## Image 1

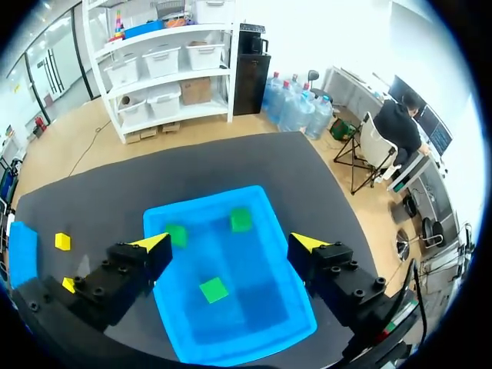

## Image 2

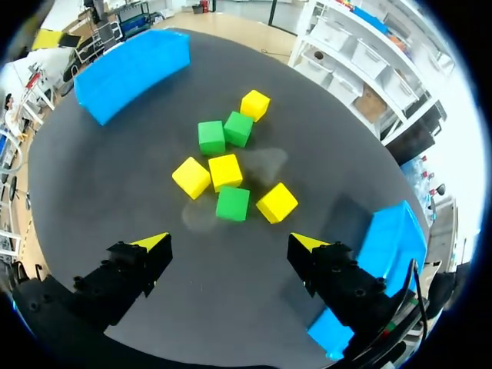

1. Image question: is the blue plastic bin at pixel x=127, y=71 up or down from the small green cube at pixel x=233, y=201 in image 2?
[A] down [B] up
B
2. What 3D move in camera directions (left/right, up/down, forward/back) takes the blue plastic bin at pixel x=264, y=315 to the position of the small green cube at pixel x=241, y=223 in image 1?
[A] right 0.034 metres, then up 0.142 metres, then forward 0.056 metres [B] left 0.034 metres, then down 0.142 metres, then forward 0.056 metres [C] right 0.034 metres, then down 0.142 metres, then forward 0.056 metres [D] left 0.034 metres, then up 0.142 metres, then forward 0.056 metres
D
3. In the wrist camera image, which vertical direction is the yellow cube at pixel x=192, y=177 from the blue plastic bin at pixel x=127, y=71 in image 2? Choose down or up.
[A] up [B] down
B
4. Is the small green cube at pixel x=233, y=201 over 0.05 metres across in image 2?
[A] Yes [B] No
B
